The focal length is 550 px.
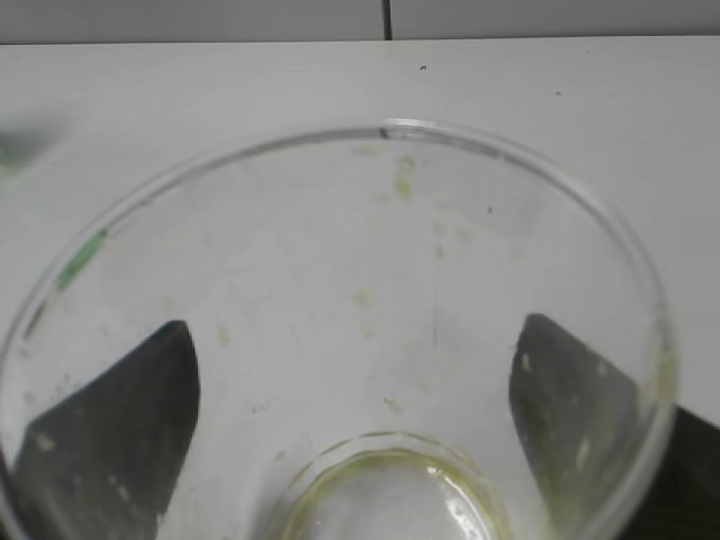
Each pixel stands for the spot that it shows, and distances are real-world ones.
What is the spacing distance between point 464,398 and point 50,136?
263 millimetres

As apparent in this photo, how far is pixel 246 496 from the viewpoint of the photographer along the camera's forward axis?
5.44 inches

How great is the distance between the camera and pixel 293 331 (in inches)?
6.94

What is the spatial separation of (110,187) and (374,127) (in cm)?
12.4

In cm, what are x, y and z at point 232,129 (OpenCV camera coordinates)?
(-6.6, -6.0, 27.8)

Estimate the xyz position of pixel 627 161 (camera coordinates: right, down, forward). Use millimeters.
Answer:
(105, -35, 221)

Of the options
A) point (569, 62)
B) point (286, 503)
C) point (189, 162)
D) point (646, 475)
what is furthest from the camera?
point (569, 62)

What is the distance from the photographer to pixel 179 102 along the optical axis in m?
0.307

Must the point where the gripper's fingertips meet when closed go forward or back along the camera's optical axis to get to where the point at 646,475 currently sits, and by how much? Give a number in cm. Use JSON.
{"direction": "back", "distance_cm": 4.5}

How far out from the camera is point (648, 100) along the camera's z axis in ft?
0.827

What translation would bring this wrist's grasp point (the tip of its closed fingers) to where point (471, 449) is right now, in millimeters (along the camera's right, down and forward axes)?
(29, 25, 19)

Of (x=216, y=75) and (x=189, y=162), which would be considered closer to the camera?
(x=189, y=162)

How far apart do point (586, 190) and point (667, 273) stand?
47mm

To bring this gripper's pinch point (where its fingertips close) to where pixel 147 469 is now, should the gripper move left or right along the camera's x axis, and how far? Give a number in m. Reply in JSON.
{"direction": "left", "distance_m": 0.035}

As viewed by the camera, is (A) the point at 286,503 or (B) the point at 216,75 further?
(B) the point at 216,75

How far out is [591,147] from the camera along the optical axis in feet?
0.756

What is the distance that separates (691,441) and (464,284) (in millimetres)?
109

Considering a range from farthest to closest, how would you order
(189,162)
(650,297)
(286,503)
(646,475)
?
(189,162), (650,297), (286,503), (646,475)

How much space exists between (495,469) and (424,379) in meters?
0.031

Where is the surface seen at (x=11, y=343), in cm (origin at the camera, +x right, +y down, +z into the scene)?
(-11.8, 3.2, 18.7)

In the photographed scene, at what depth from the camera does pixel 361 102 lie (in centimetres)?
28.4

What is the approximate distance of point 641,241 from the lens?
0.188 metres

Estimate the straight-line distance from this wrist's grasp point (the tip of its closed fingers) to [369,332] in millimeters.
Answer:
52

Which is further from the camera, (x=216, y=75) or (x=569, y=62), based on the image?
(x=216, y=75)

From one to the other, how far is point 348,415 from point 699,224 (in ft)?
0.447

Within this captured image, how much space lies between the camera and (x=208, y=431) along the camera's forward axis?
0.501 feet

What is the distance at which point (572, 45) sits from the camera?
0.991 feet
